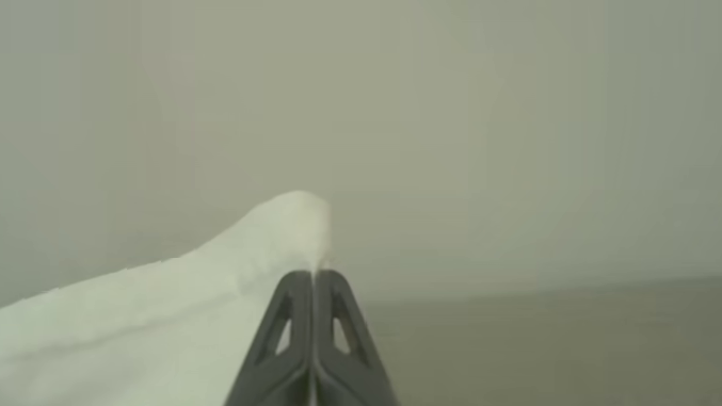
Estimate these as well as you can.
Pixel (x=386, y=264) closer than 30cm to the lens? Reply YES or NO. NO.
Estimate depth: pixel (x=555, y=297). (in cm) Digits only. 52.5
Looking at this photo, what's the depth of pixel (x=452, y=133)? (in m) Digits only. 0.478
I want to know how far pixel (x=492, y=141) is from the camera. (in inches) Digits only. 18.8
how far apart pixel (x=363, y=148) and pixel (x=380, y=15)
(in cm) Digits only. 11.6
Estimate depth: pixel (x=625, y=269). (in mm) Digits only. 509
